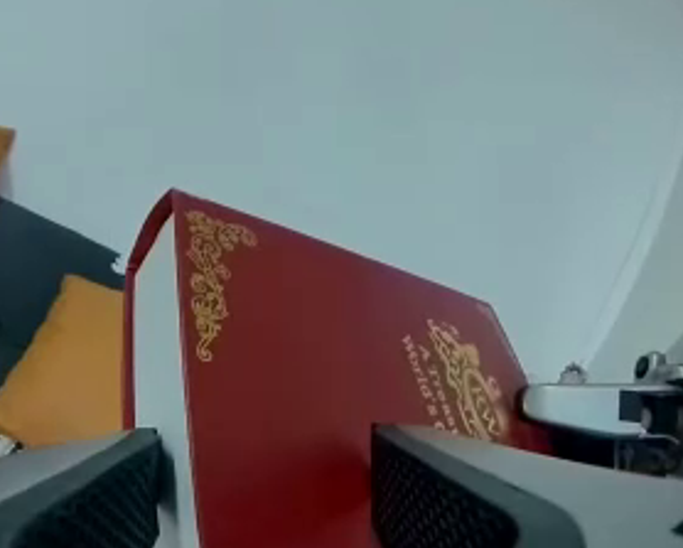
Operator: Determine whether the spot at pixel column 345, row 232 is located at a distance greater than 50 centimeters from the camera. Return a boolean.
Robot: True
Operator: Determine whether the spot at pixel column 362, row 6 is located at a distance greater than 100 centimeters from the camera. Return a boolean.
Robot: False
Operator: Determine whether the spot at pixel column 539, row 60 is located at a distance greater than 200 centimeters from the camera. Return a boolean.
Robot: False
Operator: Determine whether the spot at pixel column 539, row 318 is located at a distance greater than 50 centimeters from the camera. Return a boolean.
Robot: True
Operator: Determine whether the spot at pixel column 342, row 47 is located at a distance greater than 100 centimeters from the camera. Return a boolean.
Robot: False
Operator: Determine whether the spot at pixel column 342, row 52 is located at a distance greater than 120 centimeters from the camera. Return a boolean.
Robot: False
Operator: Could you estimate how far the spot at pixel column 97, row 382 is from the camera? Measure in centimeters. Tell me briefly.
Robot: The range from the camera to the spot at pixel column 97, row 382 is 54.8 centimeters.
